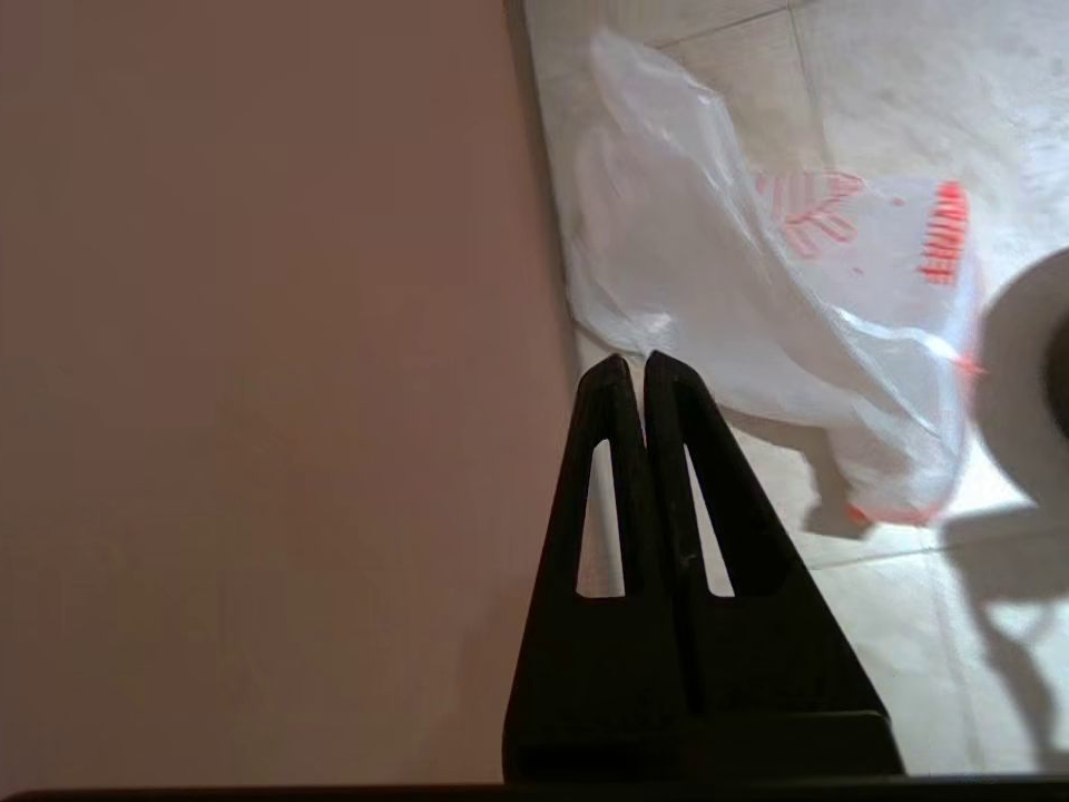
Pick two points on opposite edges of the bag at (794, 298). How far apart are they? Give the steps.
Physical size ~ 36.3 cm
Edges: (580, 204), (972, 377)
Size in pixels = sqrt((972 - 580)**2 + (377 - 204)**2) = 428 px
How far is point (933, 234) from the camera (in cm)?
65.4
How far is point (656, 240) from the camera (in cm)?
65.3
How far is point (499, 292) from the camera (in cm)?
59.7
